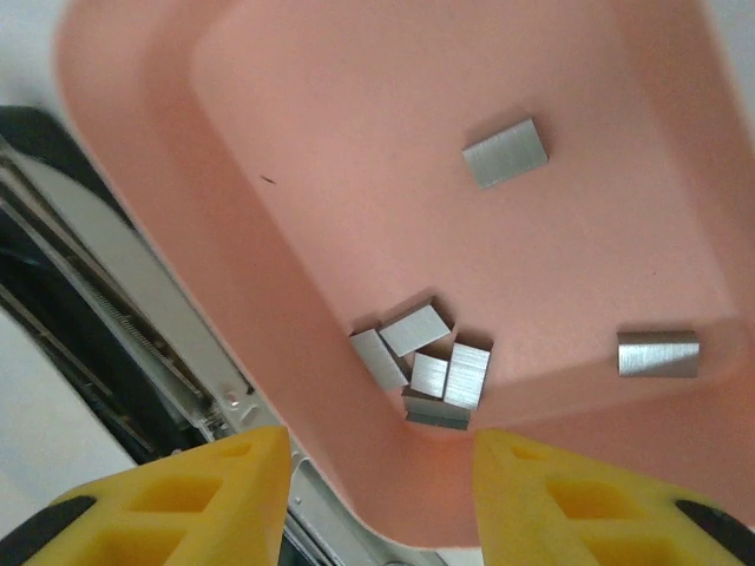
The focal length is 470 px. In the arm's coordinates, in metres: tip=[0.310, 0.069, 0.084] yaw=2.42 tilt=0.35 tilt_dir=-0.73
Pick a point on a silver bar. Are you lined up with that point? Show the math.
Silver bar: pixel (510, 153)
Where the gripper would land: (455, 294)
Gap right in the picture ≈ 0.013 m
Gap up in the picture ≈ 0.047 m
Picture right, in the arm's axes = (cos(yaw), sin(yaw)) = (cos(2.42), sin(2.42)) = (-0.751, 0.661)
Picture up, in the arm's axes = (-sin(yaw), cos(yaw)) = (-0.661, -0.751)
Move = gap right * picture right + gap up * picture up = 0.013 * (-0.751, 0.661) + 0.047 * (-0.661, -0.751) = (-0.041, -0.027) m
Target = tip + move = (0.310, 0.069) + (-0.041, -0.027) = (0.269, 0.042) m
Length of the move = sqrt((-0.041)^2 + (-0.027)^2) = 0.049 m
Lined up (within 0.02 m)? 0.049 >= 0.02, so no
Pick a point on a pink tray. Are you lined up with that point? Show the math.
Pink tray: pixel (352, 103)
Where the gripper would land: (455, 294)
Gap right in the picture ≈ -0.035 m
Gap up in the picture ≈ 0.058 m
Picture right, in the arm's axes = (cos(yaw), sin(yaw)) = (cos(2.42), sin(2.42)) = (-0.751, 0.661)
Picture up, in the arm's axes = (-sin(yaw), cos(yaw)) = (-0.661, -0.751)
Move = gap right * picture right + gap up * picture up = -0.035 * (-0.751, 0.661) + 0.058 * (-0.661, -0.751) = (-0.012, -0.067) m
Target = tip + move = (0.310, 0.069) + (-0.012, -0.067) = (0.298, 0.002) m
Length of the move = sqrt((-0.012)^2 + (-0.067)^2) = 0.068 m
Lined up (within 0.02 m)? 0.068 >= 0.02, so no
